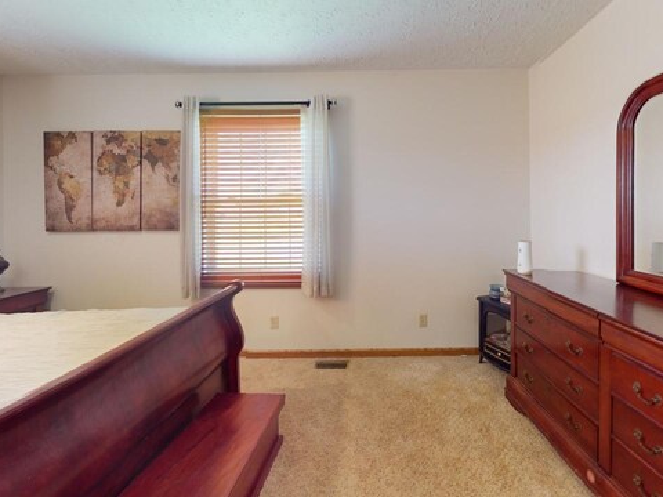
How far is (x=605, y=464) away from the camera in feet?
4.38

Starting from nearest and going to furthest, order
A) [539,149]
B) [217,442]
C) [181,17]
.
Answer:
[217,442], [181,17], [539,149]

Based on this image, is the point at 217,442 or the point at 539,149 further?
the point at 539,149

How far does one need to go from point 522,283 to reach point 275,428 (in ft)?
5.47

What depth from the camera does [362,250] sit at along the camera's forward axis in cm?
309

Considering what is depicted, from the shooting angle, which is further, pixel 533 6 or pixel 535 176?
pixel 535 176

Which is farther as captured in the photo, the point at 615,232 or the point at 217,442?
the point at 615,232

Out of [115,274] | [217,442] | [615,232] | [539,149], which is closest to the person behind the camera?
[217,442]

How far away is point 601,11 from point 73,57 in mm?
3830

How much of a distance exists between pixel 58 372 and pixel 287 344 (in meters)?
2.04

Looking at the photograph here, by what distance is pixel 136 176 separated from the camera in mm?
3231

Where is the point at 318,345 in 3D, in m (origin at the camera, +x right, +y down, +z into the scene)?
(-0.10, 0.89, 3.15)

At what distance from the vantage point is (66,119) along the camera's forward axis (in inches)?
130

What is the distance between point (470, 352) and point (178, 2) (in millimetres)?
3358

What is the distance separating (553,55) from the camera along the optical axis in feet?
8.29

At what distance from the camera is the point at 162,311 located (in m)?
2.02

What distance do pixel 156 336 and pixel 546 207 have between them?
2.84m

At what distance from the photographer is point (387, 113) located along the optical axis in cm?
301

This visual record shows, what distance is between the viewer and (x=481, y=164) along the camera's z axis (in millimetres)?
2935

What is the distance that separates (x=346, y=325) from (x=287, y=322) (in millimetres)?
530

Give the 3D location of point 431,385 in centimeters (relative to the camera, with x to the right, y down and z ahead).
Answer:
(76, 102, 248)

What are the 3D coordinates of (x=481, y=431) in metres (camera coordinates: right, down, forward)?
(0.88, 1.07, 1.92)

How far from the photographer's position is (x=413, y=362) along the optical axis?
290cm
